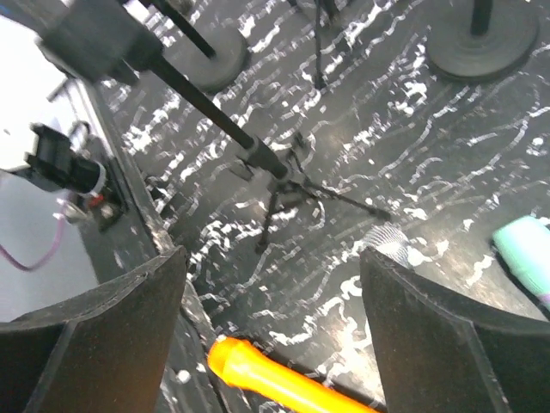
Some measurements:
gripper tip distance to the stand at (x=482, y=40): 37.6 centimeters.
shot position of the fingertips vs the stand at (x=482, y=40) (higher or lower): Lower.
